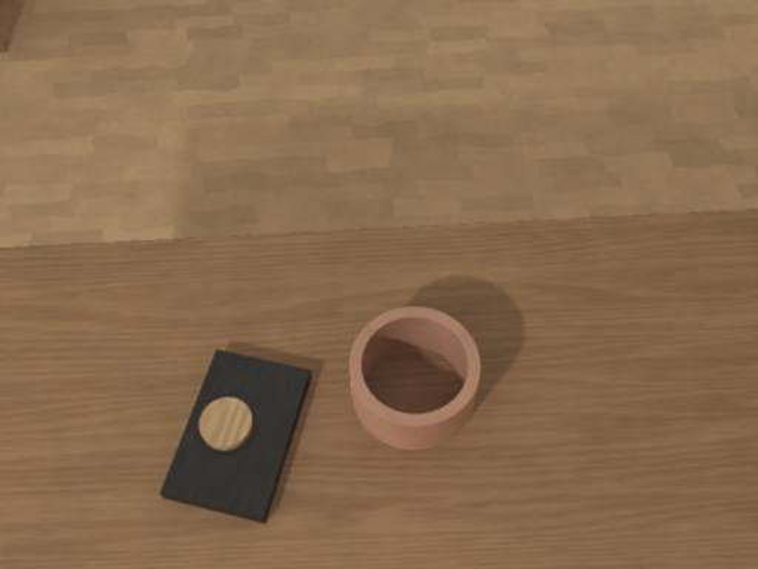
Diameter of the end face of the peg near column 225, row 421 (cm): 3.8 centimeters
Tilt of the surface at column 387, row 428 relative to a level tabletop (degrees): 90 deg
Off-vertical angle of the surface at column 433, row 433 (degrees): 0 deg
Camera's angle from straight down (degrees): 31 deg
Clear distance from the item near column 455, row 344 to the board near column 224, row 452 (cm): 3.2 centimeters
